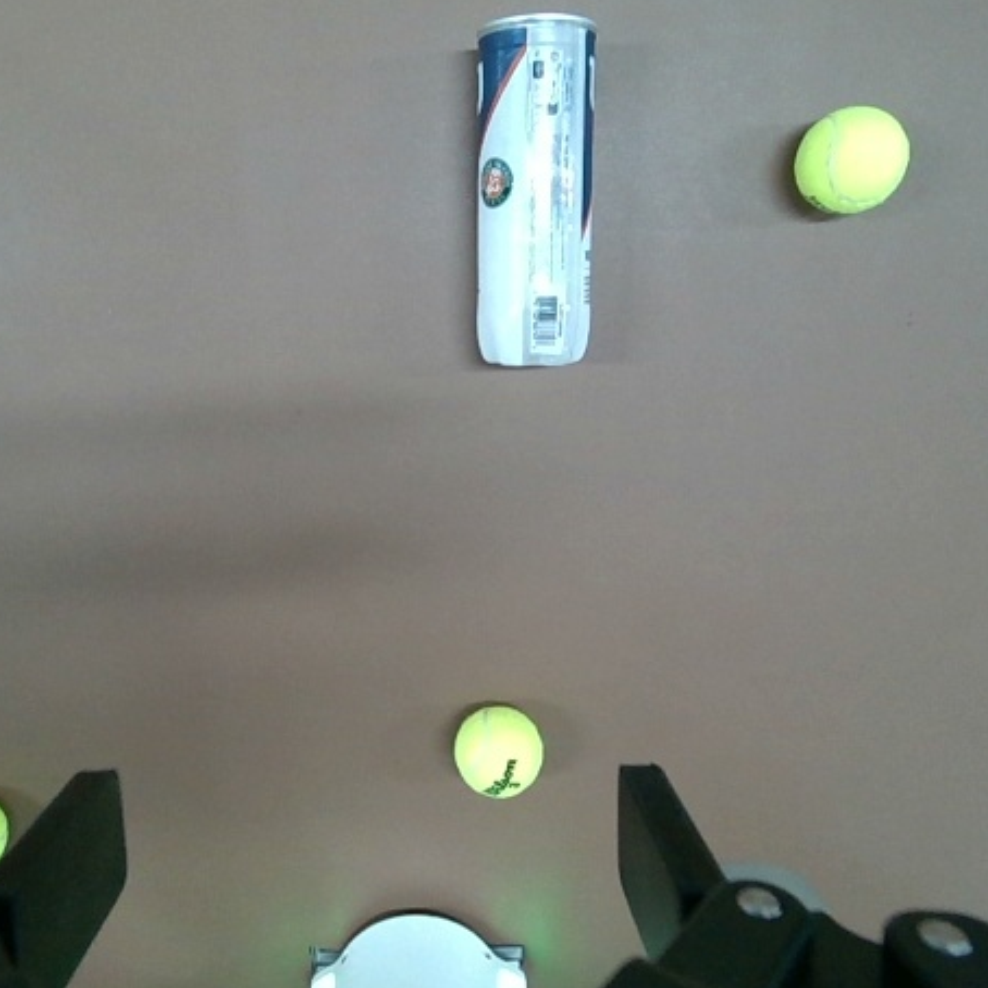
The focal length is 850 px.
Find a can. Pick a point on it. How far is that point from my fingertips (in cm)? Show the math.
Where the fingertips would meet: at (372, 780), depth ≈ 16.4 cm
Can: at (536, 109), depth ≈ 51.6 cm
Forward = object depth - fingertip depth = 51.6 - 16.4 = 35.2 cm
Right of the fingertips ≈ 7.8 cm
Down from the fingertips ≈ -28.4 cm
Distance = sqrt(forward^2 + right^2 + down^2) = sqrt(35.2^2 + 7.8^2 + (-28.4)^2) = 45.9 cm
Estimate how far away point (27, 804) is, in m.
0.71
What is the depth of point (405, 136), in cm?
57.7
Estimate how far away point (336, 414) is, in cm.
62.4
